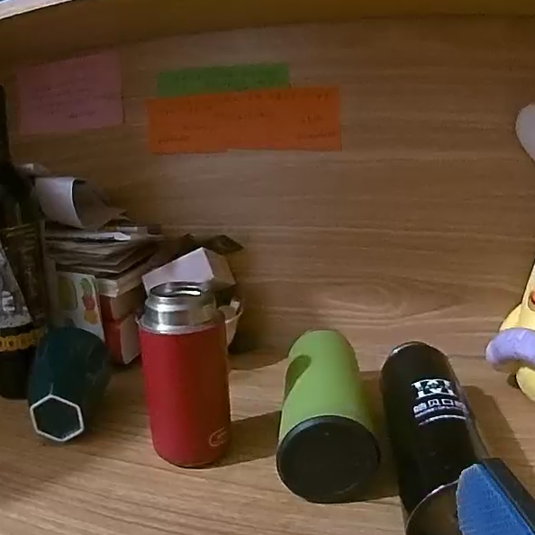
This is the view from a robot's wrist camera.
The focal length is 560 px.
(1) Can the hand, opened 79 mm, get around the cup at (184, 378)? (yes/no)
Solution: yes
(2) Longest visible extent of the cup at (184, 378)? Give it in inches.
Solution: 5.3
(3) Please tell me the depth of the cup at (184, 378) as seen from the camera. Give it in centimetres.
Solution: 37.7
